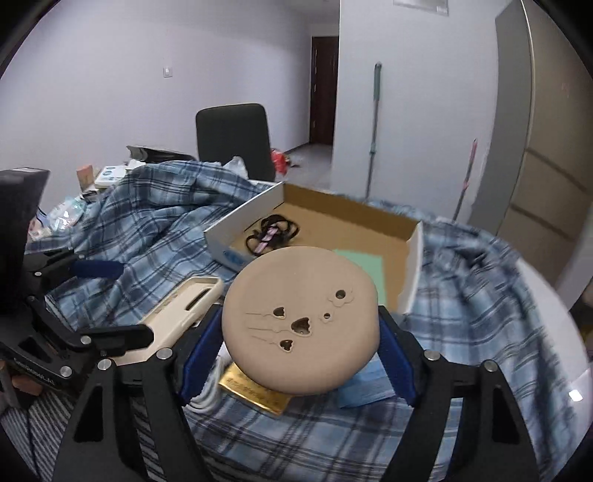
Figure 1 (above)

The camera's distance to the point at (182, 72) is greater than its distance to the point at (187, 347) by 1212 millimeters.
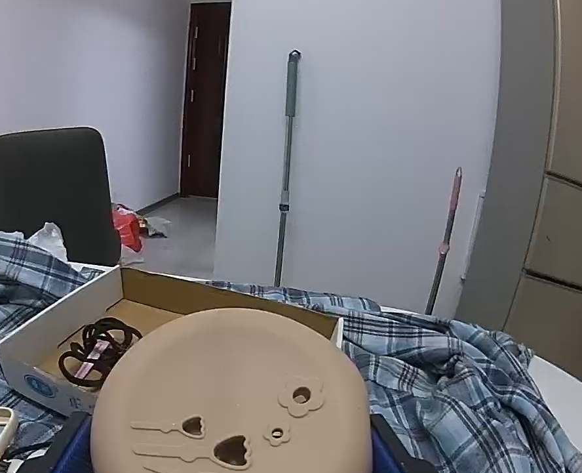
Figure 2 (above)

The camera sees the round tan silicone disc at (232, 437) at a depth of 94 millimeters.
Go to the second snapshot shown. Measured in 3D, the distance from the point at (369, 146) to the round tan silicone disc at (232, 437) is 1353 millimeters.
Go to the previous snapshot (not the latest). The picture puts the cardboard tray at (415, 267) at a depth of 233 millimeters.
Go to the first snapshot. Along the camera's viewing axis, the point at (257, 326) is 100 millimeters out.
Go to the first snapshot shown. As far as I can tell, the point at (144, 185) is 340 millimeters from the camera.
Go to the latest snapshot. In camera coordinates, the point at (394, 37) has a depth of 1253 millimeters.
